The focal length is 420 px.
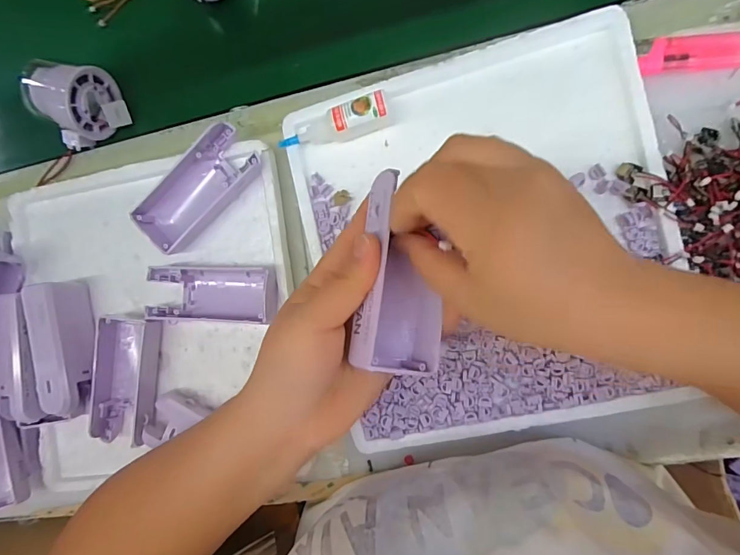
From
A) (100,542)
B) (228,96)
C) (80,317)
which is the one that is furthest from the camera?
(228,96)

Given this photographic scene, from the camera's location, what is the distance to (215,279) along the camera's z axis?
0.349 m

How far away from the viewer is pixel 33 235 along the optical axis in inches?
14.83

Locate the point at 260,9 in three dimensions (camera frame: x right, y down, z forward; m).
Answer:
(-0.113, -0.270, 0.446)

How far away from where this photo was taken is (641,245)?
305 mm

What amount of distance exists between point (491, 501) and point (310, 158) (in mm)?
270

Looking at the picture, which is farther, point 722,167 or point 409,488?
point 722,167

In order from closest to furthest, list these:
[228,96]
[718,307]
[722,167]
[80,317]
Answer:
1. [718,307]
2. [722,167]
3. [80,317]
4. [228,96]

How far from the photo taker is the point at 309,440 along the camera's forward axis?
0.711 ft

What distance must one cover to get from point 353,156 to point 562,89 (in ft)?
0.512

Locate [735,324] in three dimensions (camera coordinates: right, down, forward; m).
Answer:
(0.181, 0.024, 0.216)

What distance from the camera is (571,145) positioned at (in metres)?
0.318

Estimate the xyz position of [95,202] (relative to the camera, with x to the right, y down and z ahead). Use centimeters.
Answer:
(-24.1, -6.5, 36.6)

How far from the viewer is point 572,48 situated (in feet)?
1.030

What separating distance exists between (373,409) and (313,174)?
7.51 inches

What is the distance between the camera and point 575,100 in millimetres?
316

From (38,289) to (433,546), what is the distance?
34.7cm

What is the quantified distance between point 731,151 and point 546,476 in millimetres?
259

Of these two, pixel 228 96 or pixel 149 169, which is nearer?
pixel 149 169

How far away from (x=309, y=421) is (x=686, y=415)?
278mm

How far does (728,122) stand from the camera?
31.5 centimetres

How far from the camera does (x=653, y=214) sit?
0.302m
